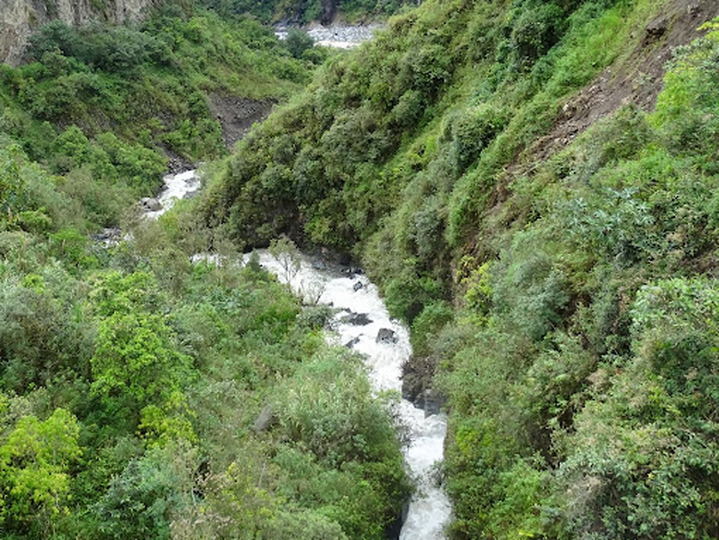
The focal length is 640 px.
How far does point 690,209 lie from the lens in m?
10.4

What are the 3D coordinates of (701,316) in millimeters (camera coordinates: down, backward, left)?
(530, -7929, -3931)

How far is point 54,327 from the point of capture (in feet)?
39.5

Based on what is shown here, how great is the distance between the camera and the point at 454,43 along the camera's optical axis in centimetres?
2812

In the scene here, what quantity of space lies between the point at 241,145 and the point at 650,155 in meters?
25.4

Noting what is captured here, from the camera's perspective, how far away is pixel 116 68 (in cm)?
5277

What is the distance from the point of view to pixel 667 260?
10.3 m

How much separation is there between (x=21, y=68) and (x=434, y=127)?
117 feet

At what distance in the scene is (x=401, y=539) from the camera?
15.1 metres

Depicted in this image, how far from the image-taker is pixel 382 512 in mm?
13729

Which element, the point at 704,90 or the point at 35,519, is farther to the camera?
the point at 704,90

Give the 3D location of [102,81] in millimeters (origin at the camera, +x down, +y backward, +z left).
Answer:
(-15599, -50401, 21226)

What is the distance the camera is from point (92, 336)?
40.2ft

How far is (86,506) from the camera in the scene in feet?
32.1

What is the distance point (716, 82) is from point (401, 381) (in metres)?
13.1

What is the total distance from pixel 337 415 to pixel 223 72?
5611 cm

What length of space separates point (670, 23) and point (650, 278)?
33.3 ft

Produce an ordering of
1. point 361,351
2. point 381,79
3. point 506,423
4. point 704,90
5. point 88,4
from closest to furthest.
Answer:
point 704,90
point 506,423
point 361,351
point 381,79
point 88,4

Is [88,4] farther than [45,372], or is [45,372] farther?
[88,4]

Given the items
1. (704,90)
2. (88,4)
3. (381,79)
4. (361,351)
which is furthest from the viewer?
(88,4)

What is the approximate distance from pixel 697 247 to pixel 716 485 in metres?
3.89

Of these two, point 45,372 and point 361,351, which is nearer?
point 45,372

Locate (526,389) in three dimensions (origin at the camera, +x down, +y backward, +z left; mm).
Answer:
(2125, -11859, -2931)
